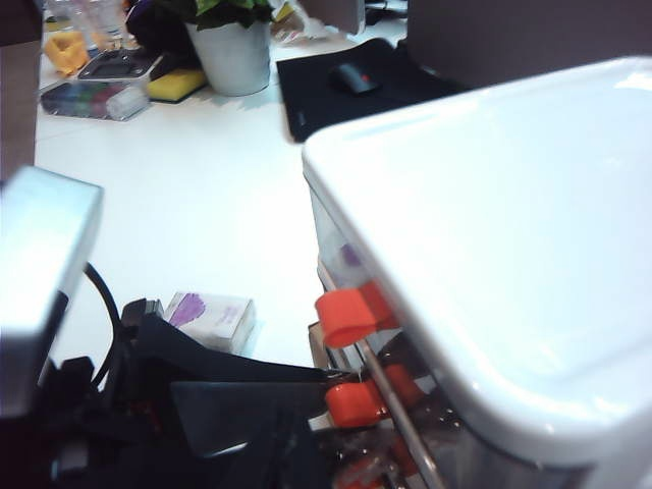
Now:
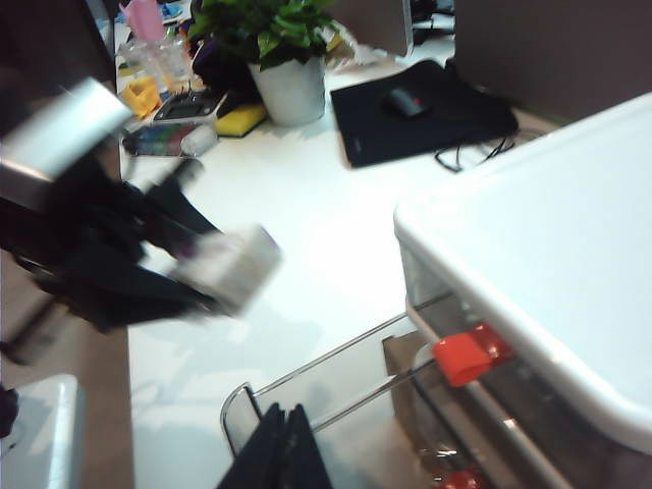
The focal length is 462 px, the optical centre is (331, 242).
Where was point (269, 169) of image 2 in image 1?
[204, 138]
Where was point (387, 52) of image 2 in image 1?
[339, 29]
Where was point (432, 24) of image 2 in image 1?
[385, 6]
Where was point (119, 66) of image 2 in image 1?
[46, 20]
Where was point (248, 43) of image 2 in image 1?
[184, 0]
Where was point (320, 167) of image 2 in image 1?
[260, 139]
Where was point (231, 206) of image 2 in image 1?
[158, 175]
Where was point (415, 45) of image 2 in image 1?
[367, 24]
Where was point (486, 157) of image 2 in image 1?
hidden
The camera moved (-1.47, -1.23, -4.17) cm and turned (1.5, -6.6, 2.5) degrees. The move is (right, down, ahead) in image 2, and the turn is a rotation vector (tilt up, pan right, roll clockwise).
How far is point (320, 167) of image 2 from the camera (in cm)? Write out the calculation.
Same point in image 1: (260, 139)
Lens distortion: small
With the camera's turn undone = (260, 139) rotated by (-1.5, 6.6, -2.5) degrees = (310, 155)
Disparity in y = 155 - 167 = -12 px
Pixels from centre = 155 - 242 = -87 px
Depth = (focal length · move down - pixels from centre · move ahead) / disparity = (462 · (-1.23) - (-87) · (-4.17)) / (-12) = (-568.26 - 362.79) / (-12) = -931.05 / (-12) = 77.6 cm
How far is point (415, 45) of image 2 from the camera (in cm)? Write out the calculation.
Same point in image 1: (367, 24)
Lens distortion: small
With the camera's turn undone = (367, 24) rotated by (-1.5, 6.6, -2.5) degrees = (411, 33)
Disparity in y = 33 - 45 = -12 px
Pixels from centre = 33 - 242 = -209 px
Depth = (focal length · move down - pixels from centre · move ahead) / disparity = (462 · (-1.23) - (-209) · (-4.17)) / (-12) = (-568.26 - 871.53) / (-12) = -1439.79 / (-12) = 120.0 cm
